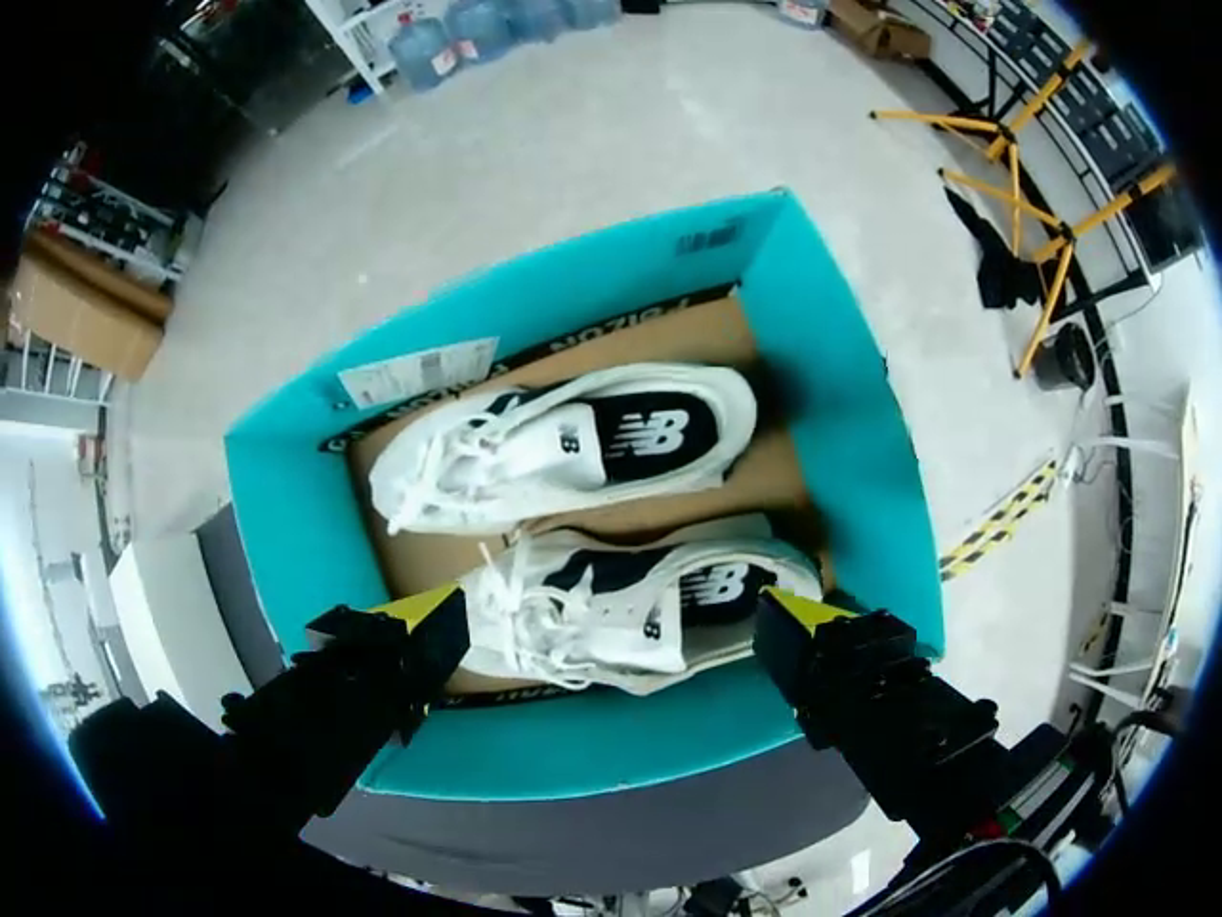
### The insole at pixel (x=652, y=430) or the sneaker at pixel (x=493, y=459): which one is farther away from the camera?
the insole

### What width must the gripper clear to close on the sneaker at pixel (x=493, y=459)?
7 centimetres

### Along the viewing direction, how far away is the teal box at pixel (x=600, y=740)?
21 centimetres

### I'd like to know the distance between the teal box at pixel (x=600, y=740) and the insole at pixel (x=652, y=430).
21 centimetres

